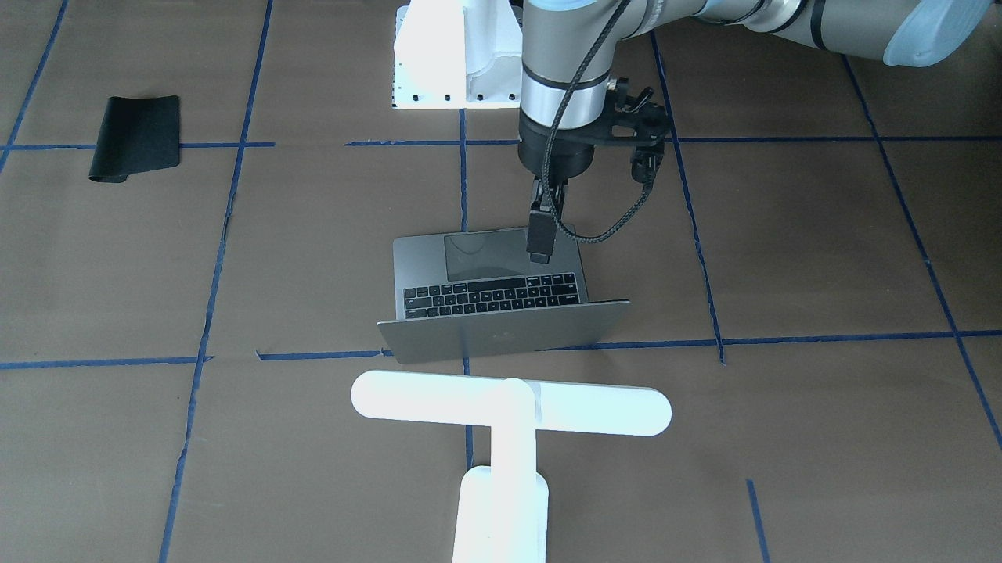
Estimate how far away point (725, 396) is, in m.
0.822
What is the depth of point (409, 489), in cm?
75.1
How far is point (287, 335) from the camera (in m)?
0.836
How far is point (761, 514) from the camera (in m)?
0.755
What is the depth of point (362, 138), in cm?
98.9
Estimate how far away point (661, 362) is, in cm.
84.3
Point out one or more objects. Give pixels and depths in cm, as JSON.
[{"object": "black mouse pad", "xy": [137, 134], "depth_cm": 97.0}, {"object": "white desk lamp", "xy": [502, 514], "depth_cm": 42.2}]
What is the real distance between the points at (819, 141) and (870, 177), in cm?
11.2
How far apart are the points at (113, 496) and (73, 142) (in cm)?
63.3
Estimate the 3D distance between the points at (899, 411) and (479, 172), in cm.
77.1
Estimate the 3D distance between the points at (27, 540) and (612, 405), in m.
0.784
